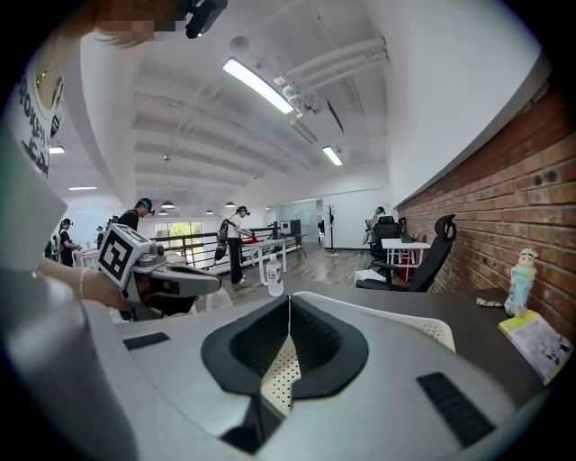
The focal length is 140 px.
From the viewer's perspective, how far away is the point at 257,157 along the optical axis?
4336 millimetres

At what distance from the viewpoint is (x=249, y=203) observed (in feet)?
18.595

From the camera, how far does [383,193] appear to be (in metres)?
3.869

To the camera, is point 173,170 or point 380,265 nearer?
point 380,265

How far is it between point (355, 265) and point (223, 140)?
16.022ft

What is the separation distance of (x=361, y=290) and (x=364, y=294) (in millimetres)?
44

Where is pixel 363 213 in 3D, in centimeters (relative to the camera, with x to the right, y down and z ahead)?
(252.0, -52.9, 431.7)

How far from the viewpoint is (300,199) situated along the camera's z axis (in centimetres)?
565.8

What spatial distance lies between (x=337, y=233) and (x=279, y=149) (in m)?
3.513

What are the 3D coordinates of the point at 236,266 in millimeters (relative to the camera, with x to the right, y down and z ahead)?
(-1086, 748, 2591)

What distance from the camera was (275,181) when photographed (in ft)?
19.792

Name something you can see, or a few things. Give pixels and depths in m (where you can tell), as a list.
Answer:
- brick wall [530,179]
- bottle [275,275]: 0.607 m

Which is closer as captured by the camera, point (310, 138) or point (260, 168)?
point (310, 138)

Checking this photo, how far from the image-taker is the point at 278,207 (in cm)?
583.8

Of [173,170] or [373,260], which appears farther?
[173,170]

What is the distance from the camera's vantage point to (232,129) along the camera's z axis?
8.529 feet

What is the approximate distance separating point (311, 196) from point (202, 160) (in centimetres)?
421.8

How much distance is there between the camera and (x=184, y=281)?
15.5cm
